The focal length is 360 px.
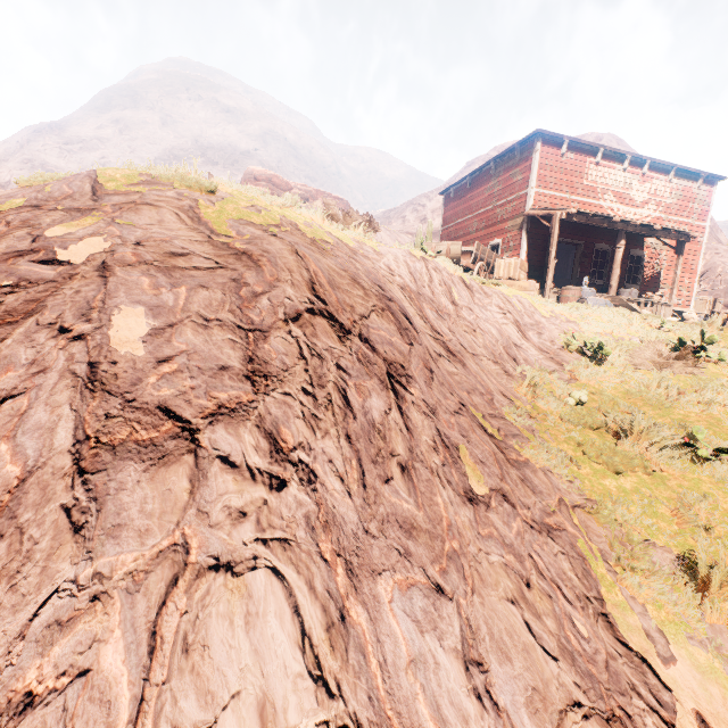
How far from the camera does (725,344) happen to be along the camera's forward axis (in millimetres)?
8289

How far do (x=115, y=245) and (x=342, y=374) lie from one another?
191cm

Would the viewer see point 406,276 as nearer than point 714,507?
No

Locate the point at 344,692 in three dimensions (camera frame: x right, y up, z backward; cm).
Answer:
(-7, -120, -133)

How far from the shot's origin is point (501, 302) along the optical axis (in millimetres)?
7793

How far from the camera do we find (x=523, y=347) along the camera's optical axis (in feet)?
22.1

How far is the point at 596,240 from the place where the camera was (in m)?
15.9

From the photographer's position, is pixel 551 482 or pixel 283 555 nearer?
pixel 283 555

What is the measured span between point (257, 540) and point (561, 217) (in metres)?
15.0

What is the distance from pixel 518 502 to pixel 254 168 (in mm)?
59736

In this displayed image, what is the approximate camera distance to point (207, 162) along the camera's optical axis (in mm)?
73375

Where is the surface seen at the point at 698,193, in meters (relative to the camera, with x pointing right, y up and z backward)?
(15.60, 7.92, -16.95)

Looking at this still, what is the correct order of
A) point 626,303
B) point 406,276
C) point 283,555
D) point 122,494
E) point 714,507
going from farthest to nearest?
point 626,303, point 406,276, point 714,507, point 283,555, point 122,494

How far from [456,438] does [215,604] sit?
7.17 feet

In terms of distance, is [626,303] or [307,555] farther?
[626,303]

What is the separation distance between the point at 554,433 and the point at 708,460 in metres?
1.67

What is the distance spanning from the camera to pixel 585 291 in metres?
12.8

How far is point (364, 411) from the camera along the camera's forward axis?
7.76ft

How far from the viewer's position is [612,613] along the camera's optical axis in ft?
7.82

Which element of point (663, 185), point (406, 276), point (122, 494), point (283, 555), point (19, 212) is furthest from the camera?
point (663, 185)

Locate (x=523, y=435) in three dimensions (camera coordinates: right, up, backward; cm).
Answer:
(173, -77, -393)

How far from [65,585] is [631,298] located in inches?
703

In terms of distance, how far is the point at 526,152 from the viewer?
15.1 m
